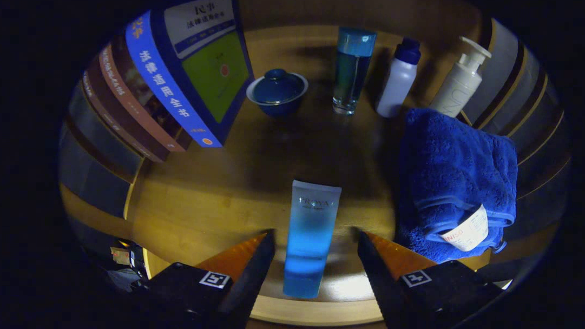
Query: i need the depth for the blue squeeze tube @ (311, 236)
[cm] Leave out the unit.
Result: 13.9
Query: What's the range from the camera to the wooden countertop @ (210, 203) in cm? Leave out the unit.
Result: 18.8
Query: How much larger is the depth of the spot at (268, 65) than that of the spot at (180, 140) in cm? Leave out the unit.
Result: 3.3
